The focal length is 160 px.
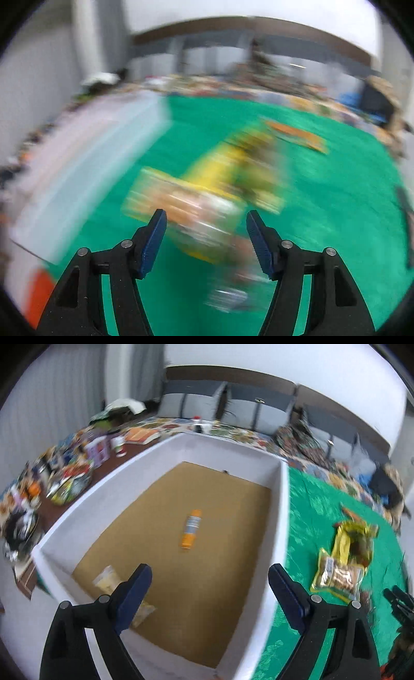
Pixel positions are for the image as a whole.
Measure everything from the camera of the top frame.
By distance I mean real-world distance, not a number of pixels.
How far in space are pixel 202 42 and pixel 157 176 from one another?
4.318ft

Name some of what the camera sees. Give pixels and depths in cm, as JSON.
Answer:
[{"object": "box wall", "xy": [85, 166], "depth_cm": 24.7}]

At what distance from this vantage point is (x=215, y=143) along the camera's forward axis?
0.352 meters

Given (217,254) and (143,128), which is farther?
(143,128)

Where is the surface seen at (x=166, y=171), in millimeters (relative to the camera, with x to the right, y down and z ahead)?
(-74, -1, 303)

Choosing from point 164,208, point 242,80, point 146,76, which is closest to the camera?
point 164,208

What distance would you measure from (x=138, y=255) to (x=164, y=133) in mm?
367

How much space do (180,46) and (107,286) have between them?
5.194ft

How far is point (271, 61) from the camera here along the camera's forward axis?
0.916 meters

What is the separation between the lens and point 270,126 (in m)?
0.388

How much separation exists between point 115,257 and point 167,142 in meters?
0.332

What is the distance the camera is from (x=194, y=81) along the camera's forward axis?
1.012 meters

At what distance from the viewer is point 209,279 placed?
0.165 meters

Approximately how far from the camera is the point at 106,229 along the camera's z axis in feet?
0.717

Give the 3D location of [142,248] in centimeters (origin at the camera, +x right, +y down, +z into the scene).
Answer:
(-3.3, 4.0, 7.2)

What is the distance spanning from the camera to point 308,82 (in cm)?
87.9

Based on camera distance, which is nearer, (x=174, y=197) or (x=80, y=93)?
(x=174, y=197)

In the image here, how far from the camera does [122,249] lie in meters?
0.068
